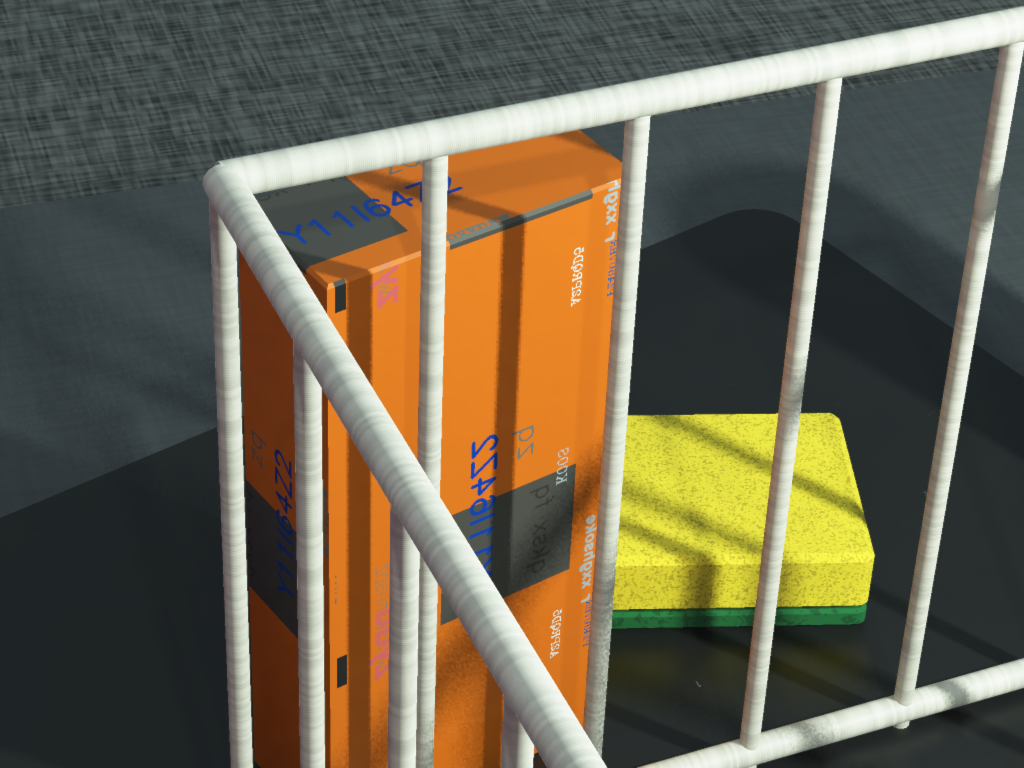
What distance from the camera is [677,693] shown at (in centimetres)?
73.7

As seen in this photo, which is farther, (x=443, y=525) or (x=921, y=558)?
(x=921, y=558)

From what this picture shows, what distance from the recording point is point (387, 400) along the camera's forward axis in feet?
2.006

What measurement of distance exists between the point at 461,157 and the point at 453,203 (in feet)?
0.062

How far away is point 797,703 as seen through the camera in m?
0.735

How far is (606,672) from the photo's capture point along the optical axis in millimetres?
670

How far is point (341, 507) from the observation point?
0.621 m

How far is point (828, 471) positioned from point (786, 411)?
13.5 centimetres

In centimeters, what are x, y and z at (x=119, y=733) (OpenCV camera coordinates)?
(-10.2, 9.1, 71.7)

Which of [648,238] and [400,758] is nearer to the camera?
[400,758]

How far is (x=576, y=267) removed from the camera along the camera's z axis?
2.051 feet

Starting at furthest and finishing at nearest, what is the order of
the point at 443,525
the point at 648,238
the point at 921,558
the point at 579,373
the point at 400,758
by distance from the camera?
the point at 648,238 > the point at 921,558 > the point at 579,373 > the point at 400,758 > the point at 443,525

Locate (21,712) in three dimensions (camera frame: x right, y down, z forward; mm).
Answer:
(-129, 86, 722)

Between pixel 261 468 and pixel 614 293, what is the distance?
99 mm

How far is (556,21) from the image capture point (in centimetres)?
247.0

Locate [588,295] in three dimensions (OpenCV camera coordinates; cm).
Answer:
(1.8, -2.0, 63.3)

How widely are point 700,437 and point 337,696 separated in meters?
0.170

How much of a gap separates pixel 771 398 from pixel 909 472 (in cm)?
5.1

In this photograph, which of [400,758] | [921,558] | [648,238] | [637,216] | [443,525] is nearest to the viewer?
[443,525]

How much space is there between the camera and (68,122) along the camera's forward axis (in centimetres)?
230.7

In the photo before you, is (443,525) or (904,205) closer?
(443,525)

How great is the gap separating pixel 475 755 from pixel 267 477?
105 mm

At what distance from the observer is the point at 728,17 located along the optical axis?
8.157ft
